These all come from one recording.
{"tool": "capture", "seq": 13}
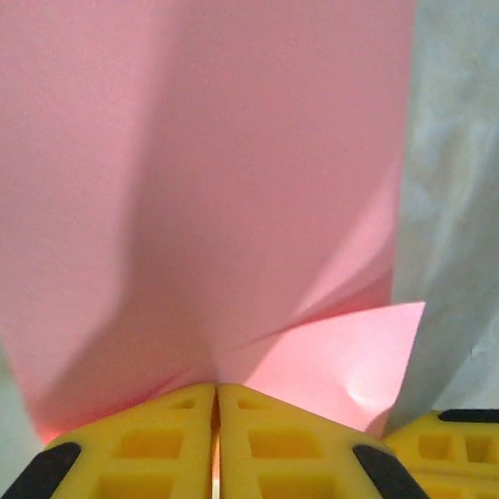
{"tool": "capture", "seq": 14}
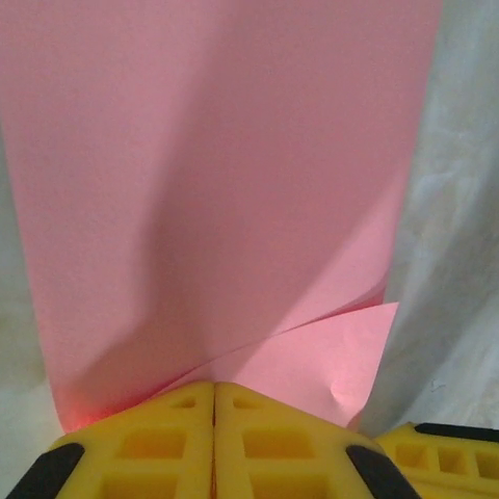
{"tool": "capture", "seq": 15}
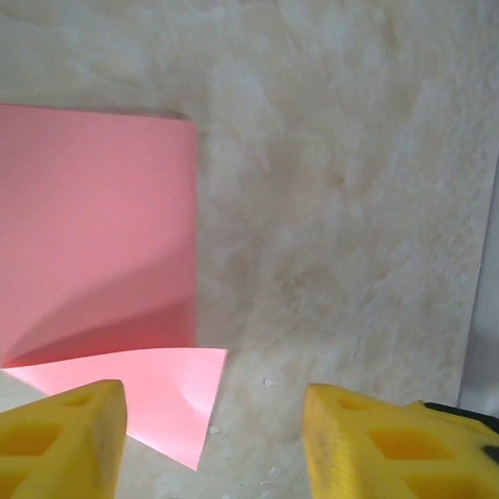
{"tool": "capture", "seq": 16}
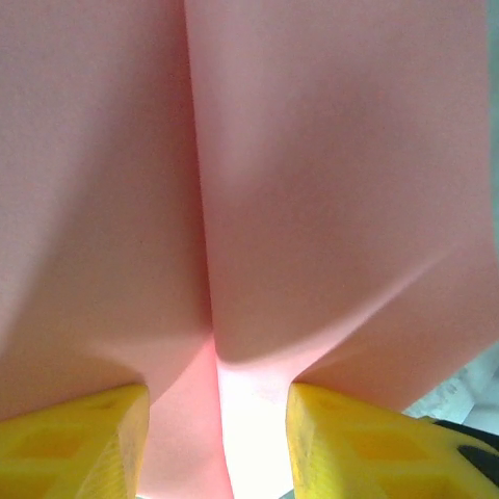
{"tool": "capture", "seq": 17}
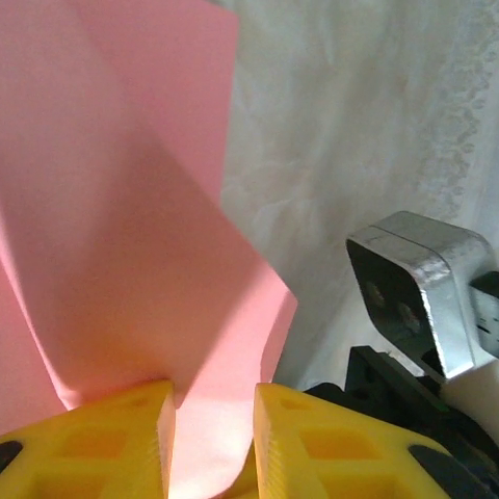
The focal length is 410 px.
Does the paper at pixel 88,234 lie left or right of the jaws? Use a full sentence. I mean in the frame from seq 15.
To bring the tool in line with the paper at pixel 88,234, nudge it left.
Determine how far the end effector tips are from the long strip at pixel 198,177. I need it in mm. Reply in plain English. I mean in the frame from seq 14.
Straight-line range from the fingertips to the long strip at pixel 198,177: 51 millimetres.
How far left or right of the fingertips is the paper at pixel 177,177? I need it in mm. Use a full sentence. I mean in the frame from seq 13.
The left-right offset of the paper at pixel 177,177 with respect to the end effector is 7 millimetres to the left.
